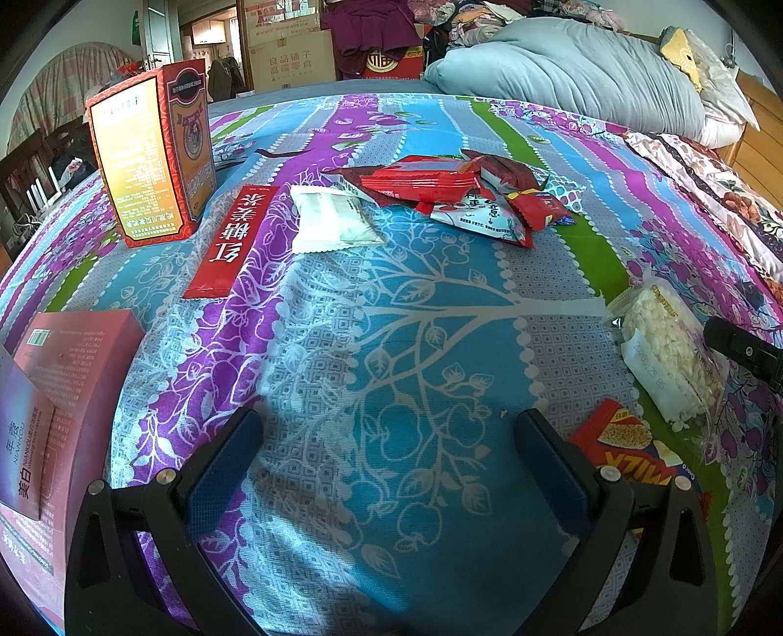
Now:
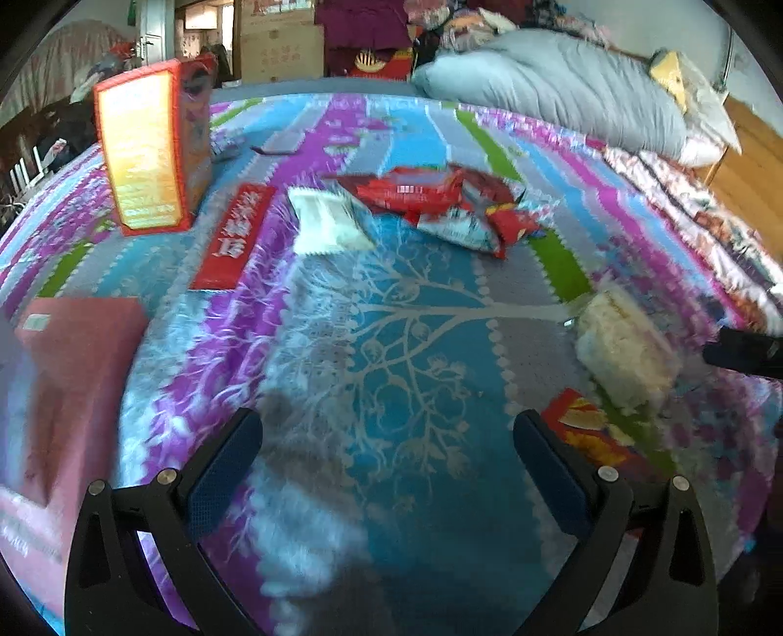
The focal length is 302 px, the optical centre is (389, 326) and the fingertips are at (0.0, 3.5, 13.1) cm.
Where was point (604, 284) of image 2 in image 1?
[648, 277]
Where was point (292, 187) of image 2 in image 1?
[295, 185]
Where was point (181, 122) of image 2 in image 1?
[173, 127]
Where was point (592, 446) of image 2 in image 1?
[635, 468]
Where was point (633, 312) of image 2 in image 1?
[678, 307]
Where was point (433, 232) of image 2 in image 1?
[449, 221]
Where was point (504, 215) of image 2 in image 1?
[528, 200]
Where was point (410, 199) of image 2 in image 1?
[421, 187]
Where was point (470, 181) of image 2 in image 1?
[489, 168]
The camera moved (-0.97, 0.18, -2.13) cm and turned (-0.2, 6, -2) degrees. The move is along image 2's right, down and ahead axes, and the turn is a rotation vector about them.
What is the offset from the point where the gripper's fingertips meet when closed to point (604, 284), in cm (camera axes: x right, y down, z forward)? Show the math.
Same point in image 1: (648, 277)
Lens distortion: too large to triangulate
Estimated depth ~ 20.1 cm
Right of the camera ~ 17.6 cm
Down from the camera ~ -3.4 cm
From the fingertips = (right, down, depth) - fingertips = (17.6, -3.4, 20.1) - (0.0, 3.5, 13.1) = (17.6, -6.9, 7.0) cm
Between the fingers? no
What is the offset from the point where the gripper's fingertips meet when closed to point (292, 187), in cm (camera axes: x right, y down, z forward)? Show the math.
Same point in image 1: (295, 185)
Lens distortion: significant, but it mostly cancels in the depth
Corrected for the turn = (295, 185) rotated by (0.2, -6, 2) degrees = (264, 174)
Shift in x = 264 - 292 = -28 px
Pixels from centre = 264 - 389 = -125 px
Depth = (focal length * move right - pixels from centre * move ahead) / shift = (302 * (-0.97) - (-125) * (-2.13)) / (-28) = (-292.94 - 266.25) / (-28) = -559.19 / (-28) = 20.0 cm
Right of the camera ~ -7.2 cm
Down from the camera ~ -10.4 cm
From the fingertips = (right, down, depth) - fingertips = (-7.2, -10.4, 20.0) - (0.0, 3.5, 13.1) = (-7.2, -13.9, 6.9) cm
Between the fingers? no
